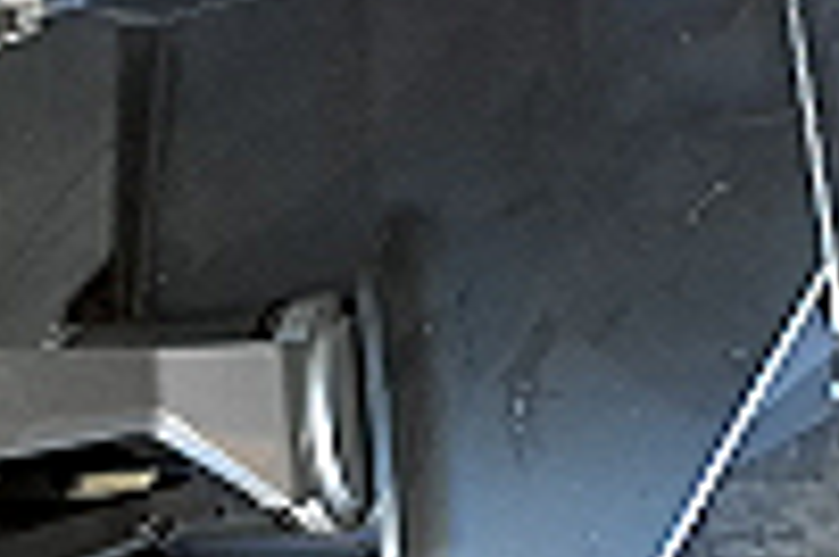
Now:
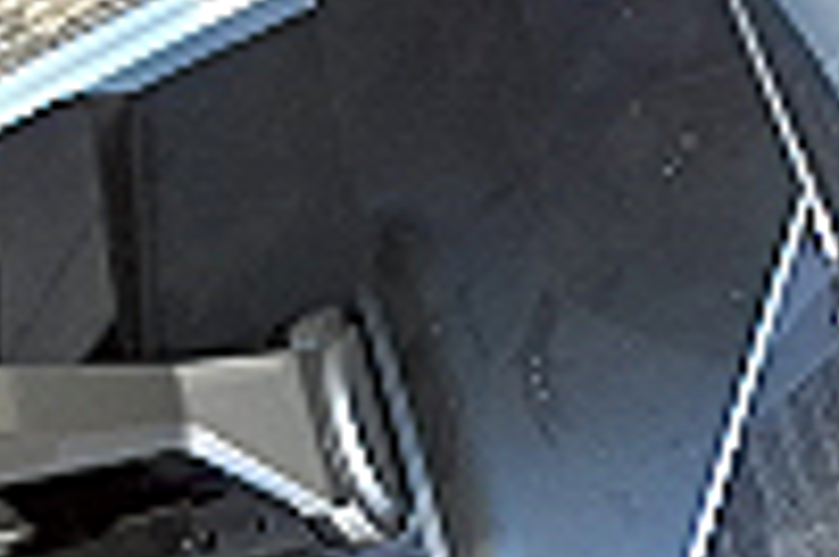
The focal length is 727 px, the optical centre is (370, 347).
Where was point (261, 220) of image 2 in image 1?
[274, 181]
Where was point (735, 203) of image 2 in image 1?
[753, 262]
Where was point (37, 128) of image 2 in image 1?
[58, 42]
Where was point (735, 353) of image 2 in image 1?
[722, 412]
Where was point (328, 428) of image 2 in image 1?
[303, 421]
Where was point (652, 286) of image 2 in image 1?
[653, 330]
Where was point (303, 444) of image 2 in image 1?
[275, 438]
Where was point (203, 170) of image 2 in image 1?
[223, 116]
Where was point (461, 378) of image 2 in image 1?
[445, 385]
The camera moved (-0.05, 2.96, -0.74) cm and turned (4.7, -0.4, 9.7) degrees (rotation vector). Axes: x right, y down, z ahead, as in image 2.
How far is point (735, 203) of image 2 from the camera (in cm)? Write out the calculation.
Match in image 1: (753, 262)
Lens distortion: small
Without the rotation = (753, 262) rotated by (-4.7, 0.4, -9.7) degrees = (741, 258)
Shift in y = 258 - 203 = 55 px
Pixels from centre = 258 - 347 = -89 px
Depth = (focal length * move down - pixels from centre * move ahead) / shift = (727 * 2.96 - (-89) * (-0.74)) / 55 = (2151.92 - 65.86) / 55 = 2086.06 / 55 = 37.9 cm
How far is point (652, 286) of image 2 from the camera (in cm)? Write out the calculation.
Match in image 1: (653, 330)
Lens distortion: small
Without the rotation = (653, 330) rotated by (-4.7, 0.4, -9.7) degrees = (657, 341)
Shift in y = 341 - 286 = 55 px
Pixels from centre = 341 - 347 = -6 px
Depth = (focal length * move down - pixels from centre * move ahead) / shift = (727 * 2.96 - (-6) * (-0.74)) / 55 = (2151.92 - 4.44) / 55 = 2147.48 / 55 = 39.0 cm
